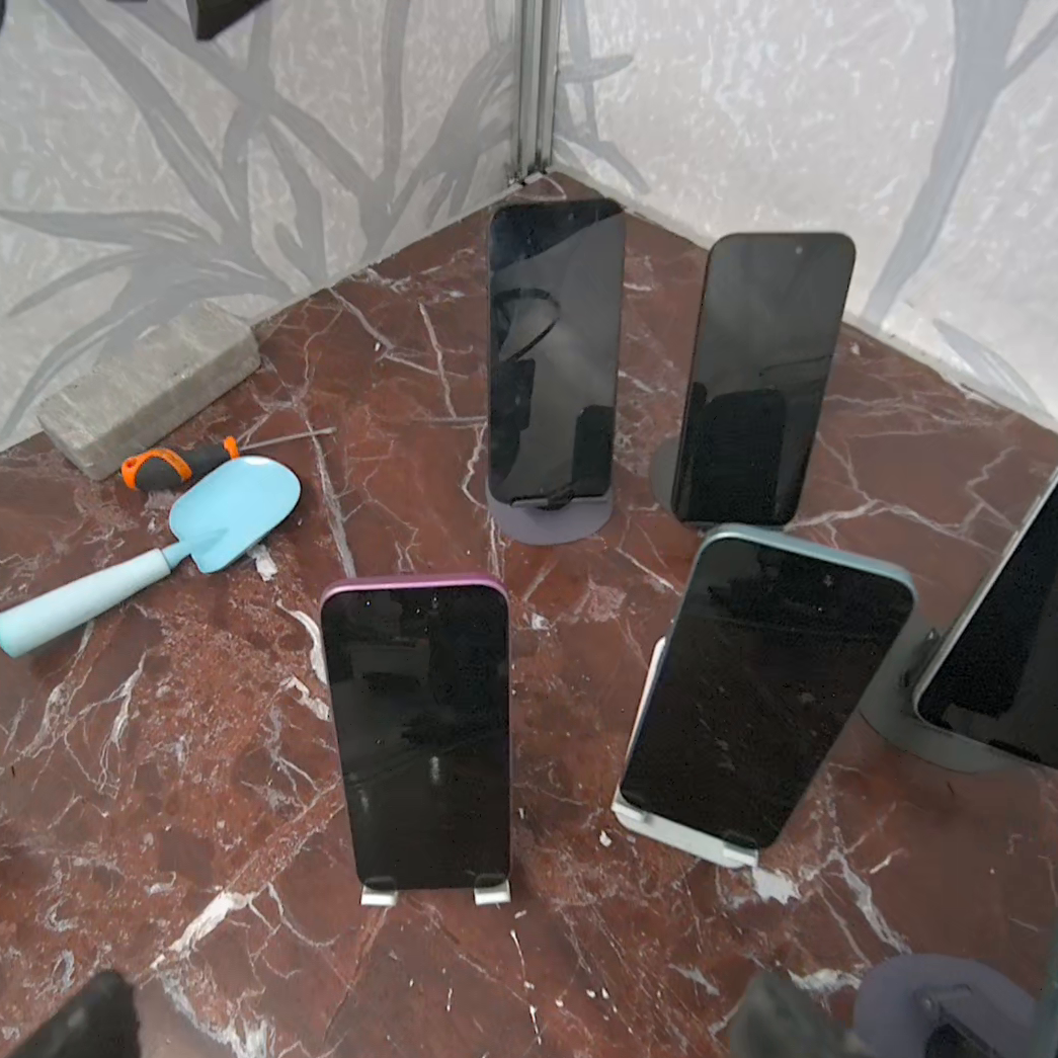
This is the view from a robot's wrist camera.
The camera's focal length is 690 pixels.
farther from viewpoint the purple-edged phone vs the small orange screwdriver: the small orange screwdriver
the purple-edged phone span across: 69 millimetres
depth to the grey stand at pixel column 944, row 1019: 282 millimetres
